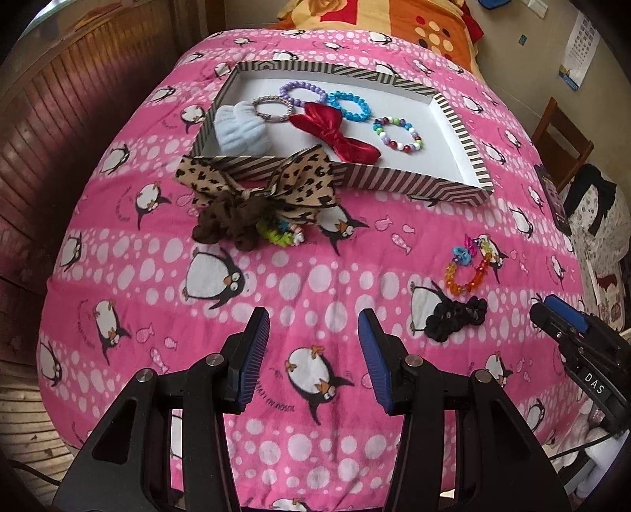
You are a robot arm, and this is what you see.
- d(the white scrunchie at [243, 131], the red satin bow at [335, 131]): 9.7 cm
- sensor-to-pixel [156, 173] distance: 22.1 cm
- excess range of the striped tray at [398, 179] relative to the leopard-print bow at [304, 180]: 3.4 cm
